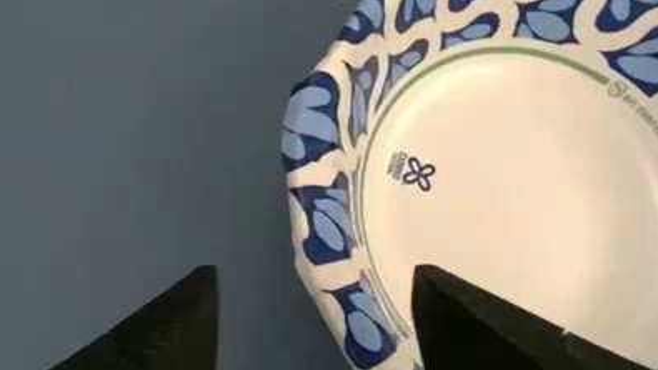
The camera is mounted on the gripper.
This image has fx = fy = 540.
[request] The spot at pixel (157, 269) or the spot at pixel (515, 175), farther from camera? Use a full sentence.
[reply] From the camera's viewpoint, the farther of the spot at pixel (157, 269) and the spot at pixel (515, 175) is the spot at pixel (515, 175).
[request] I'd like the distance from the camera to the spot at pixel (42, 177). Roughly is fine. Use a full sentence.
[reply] The spot at pixel (42, 177) sits 18 centimetres from the camera.
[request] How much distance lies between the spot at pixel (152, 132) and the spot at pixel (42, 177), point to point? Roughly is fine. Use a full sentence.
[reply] A string stretched from the spot at pixel (152, 132) to the spot at pixel (42, 177) would measure 4 centimetres.
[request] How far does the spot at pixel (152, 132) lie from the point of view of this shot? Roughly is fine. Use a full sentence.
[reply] Looking through the camera, the spot at pixel (152, 132) is about 20 centimetres away.
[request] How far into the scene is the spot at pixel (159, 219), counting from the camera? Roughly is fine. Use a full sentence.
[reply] Looking through the camera, the spot at pixel (159, 219) is about 19 centimetres away.
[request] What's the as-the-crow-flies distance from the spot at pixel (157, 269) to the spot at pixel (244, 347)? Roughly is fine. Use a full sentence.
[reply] Going straight from the spot at pixel (157, 269) to the spot at pixel (244, 347) covers 4 centimetres.
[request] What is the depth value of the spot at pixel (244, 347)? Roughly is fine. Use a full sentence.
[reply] The depth of the spot at pixel (244, 347) is 18 centimetres.
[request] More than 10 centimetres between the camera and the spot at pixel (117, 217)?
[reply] yes
